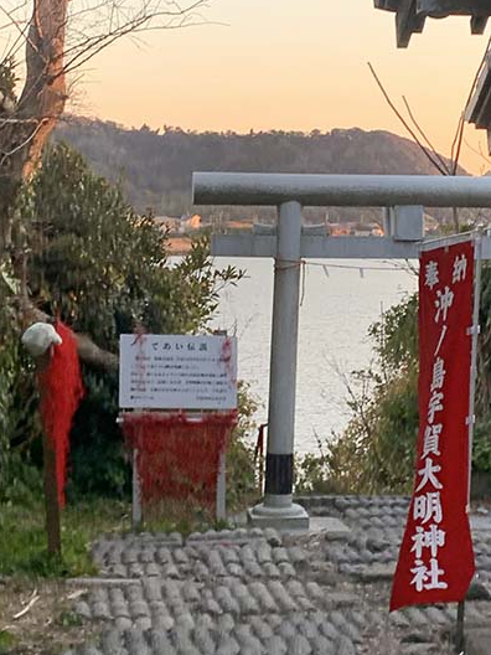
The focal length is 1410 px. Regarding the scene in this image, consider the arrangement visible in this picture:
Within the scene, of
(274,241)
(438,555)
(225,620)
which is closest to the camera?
(438,555)

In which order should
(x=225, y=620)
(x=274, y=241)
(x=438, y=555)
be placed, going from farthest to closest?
(x=274, y=241), (x=225, y=620), (x=438, y=555)

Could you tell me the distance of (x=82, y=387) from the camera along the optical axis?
45.5 feet

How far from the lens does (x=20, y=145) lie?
43.6 feet

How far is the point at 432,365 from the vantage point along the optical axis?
25.9 ft

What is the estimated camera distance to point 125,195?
607 inches

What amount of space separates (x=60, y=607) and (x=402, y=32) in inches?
184

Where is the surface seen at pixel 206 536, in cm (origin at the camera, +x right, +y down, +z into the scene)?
(-33, 179, 1211)

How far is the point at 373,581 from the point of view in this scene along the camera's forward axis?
10422 mm

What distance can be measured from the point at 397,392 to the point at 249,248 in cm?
490

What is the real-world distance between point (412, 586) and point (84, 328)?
773cm

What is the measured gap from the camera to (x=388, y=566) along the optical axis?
10799 millimetres

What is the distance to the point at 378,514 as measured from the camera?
13.5 m

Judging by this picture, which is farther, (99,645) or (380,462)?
(380,462)

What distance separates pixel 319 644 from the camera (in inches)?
325

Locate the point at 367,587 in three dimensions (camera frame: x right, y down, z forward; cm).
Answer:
(89, 189, 1024)

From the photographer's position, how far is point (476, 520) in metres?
13.2

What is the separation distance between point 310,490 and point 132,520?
4.34m

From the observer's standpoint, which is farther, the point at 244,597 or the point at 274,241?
the point at 274,241

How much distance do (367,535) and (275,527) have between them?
2.83 ft

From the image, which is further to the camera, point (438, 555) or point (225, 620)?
point (225, 620)

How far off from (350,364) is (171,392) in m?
6.38

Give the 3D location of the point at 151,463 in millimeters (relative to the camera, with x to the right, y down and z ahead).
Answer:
(-854, 1241, 12940)
